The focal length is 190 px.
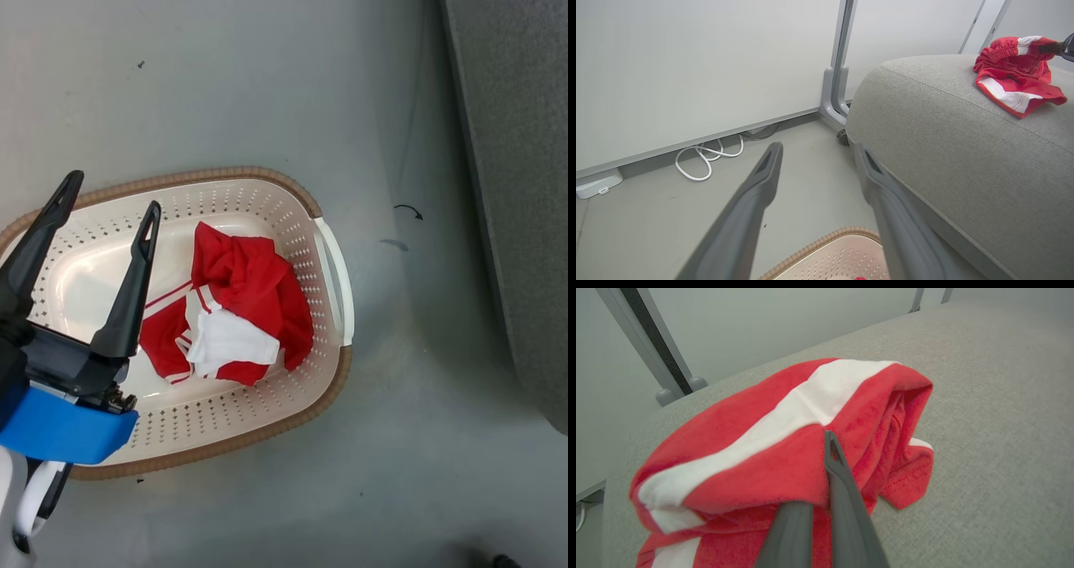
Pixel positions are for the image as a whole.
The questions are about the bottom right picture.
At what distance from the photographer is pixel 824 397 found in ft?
0.380

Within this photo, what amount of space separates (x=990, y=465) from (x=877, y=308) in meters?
0.801

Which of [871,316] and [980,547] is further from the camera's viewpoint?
[871,316]

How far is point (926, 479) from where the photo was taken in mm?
142

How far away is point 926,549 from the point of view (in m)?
0.120

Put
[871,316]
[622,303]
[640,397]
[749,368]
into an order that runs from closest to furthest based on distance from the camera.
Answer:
[622,303] < [640,397] < [749,368] < [871,316]

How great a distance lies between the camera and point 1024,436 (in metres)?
0.176

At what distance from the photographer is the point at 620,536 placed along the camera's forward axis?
0.510 ft

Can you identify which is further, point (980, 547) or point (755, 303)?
point (755, 303)

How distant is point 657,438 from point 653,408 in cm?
31.9

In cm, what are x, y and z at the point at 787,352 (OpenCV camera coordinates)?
(-11.4, -23.8, 61.2)

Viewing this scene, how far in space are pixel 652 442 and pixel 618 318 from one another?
303 millimetres

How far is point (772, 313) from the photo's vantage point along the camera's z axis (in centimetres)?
51.1

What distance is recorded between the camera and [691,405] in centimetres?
25.9

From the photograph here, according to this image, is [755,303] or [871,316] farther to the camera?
[871,316]

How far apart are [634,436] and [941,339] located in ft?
1.617

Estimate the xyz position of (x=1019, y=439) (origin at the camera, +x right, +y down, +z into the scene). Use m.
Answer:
(0.190, 0.013, 0.174)

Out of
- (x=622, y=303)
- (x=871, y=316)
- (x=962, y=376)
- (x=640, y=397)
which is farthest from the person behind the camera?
(x=871, y=316)

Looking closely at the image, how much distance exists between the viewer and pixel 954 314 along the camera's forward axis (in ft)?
1.401

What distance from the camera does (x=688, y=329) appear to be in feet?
1.339

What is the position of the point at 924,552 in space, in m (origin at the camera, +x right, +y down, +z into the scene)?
(0.066, 0.082, 0.120)

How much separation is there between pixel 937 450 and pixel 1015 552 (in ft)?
0.280
